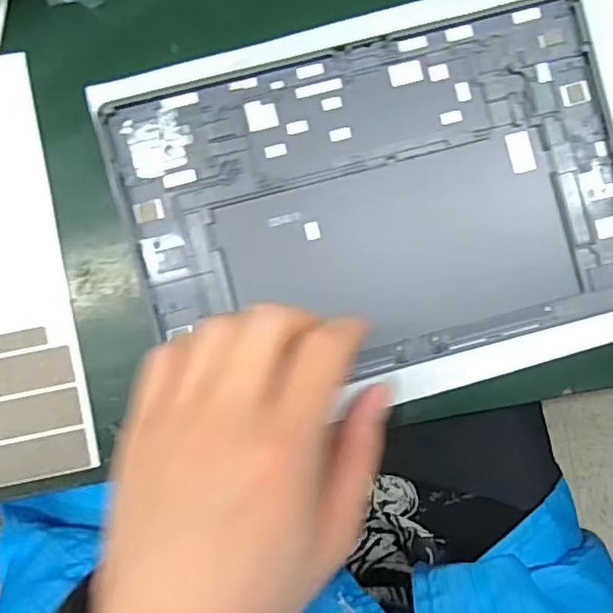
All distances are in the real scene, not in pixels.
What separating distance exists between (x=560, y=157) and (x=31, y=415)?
0.35 metres

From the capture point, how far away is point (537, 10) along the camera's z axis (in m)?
0.29

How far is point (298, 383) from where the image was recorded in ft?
0.66

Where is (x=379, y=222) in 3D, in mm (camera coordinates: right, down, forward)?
(40, -44, 305)

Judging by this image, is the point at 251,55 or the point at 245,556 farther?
the point at 251,55

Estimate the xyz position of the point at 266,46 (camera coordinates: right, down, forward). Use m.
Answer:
(-0.019, -0.134, 0.303)

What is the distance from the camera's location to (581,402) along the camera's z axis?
0.98m

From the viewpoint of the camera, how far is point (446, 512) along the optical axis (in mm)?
403

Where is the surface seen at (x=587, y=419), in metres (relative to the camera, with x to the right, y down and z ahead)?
(0.490, 0.196, 0.973)

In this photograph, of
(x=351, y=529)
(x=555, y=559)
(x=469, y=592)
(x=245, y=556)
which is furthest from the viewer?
(x=555, y=559)

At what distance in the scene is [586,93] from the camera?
0.29 metres

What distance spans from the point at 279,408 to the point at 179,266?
14.0 cm

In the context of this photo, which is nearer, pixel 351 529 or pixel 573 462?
pixel 351 529

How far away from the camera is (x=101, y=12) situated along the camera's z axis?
322mm

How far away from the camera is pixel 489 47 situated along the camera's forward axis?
29.7 cm

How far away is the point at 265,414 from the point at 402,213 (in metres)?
0.15

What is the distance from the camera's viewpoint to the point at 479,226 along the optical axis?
30.2cm

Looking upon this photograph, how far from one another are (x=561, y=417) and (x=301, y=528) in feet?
3.01

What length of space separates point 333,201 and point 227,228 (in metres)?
0.06

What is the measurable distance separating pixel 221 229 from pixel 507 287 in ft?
0.50

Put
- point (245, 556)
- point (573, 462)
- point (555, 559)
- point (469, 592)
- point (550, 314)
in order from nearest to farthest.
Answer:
point (245, 556)
point (469, 592)
point (550, 314)
point (555, 559)
point (573, 462)

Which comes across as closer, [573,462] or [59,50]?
[59,50]

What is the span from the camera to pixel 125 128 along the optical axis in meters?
0.31
